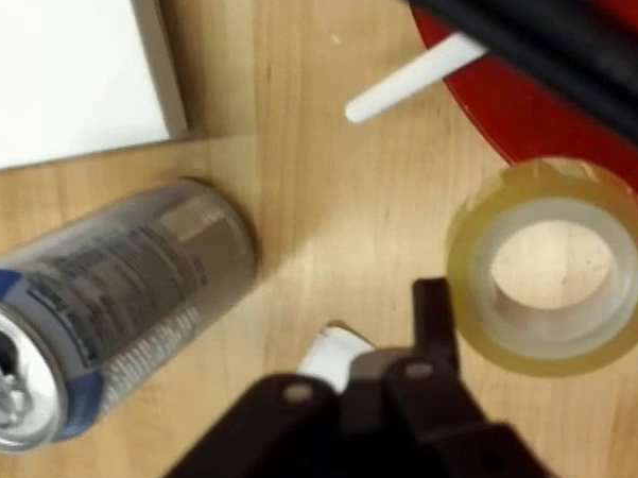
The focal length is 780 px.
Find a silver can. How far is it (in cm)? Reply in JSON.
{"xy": [128, 282], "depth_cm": 27.3}
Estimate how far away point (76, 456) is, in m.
0.426
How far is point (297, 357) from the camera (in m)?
0.360
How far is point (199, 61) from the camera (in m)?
0.326
